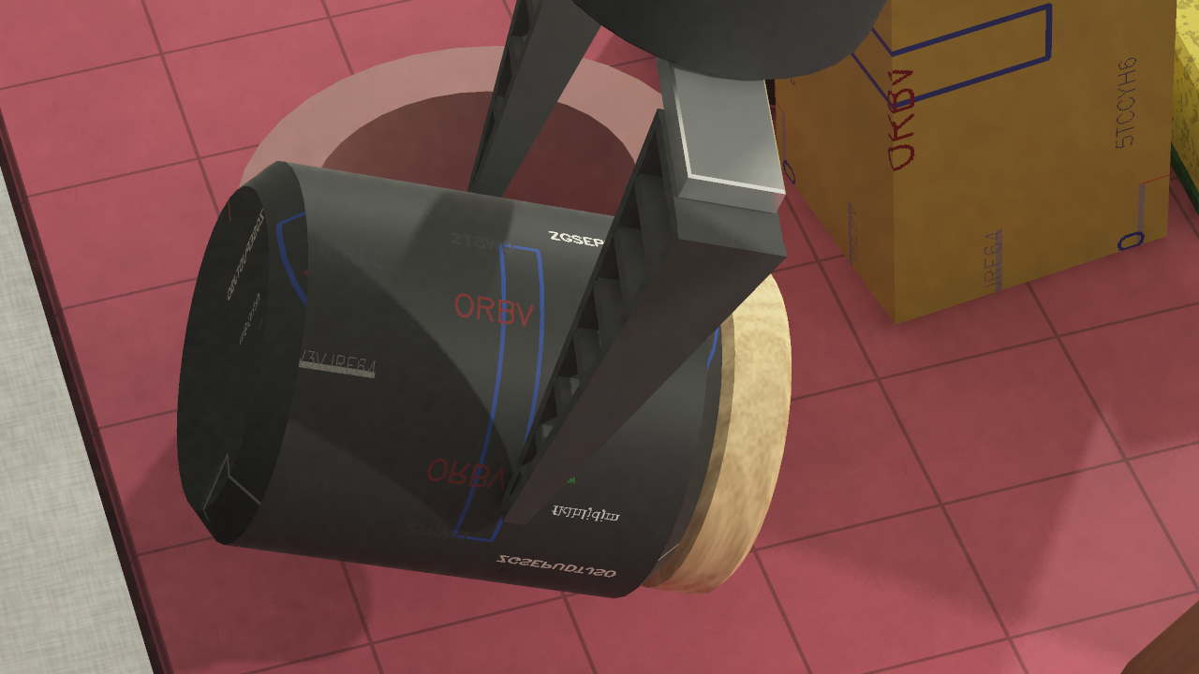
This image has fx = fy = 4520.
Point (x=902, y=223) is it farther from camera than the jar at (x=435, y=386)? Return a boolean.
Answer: True
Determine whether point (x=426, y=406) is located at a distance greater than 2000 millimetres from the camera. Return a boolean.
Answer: False
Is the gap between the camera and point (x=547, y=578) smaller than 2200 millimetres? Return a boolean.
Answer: True
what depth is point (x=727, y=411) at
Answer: Approximately 896 millimetres.
